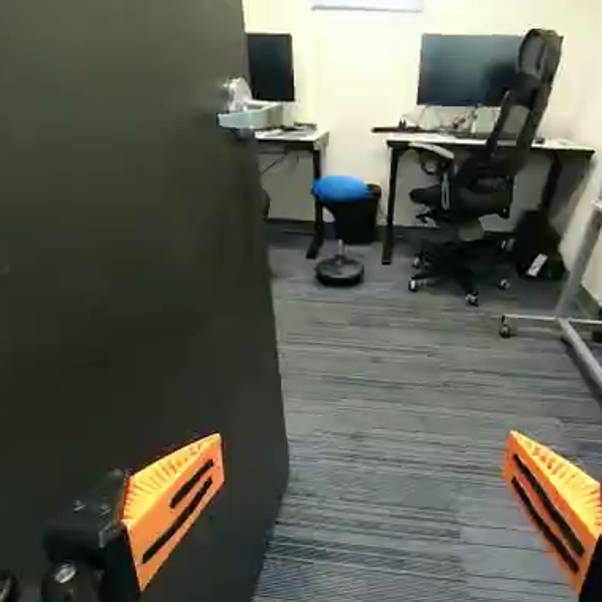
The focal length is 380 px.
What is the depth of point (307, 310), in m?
2.112
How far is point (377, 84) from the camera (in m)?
2.592
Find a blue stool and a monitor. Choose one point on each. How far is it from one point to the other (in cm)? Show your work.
Blue stool: pixel (348, 197), depth ≈ 204.7 cm
Monitor: pixel (469, 70), depth ≈ 224.1 cm
Offset across the image ≈ 110.8 cm
Depth offset = 224.1 - 204.7 = 19.4 cm
Total distance = √(offset across the image² + depth offset²) = √(110.8² + 19.4²) = 112.5 cm
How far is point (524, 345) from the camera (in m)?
1.881
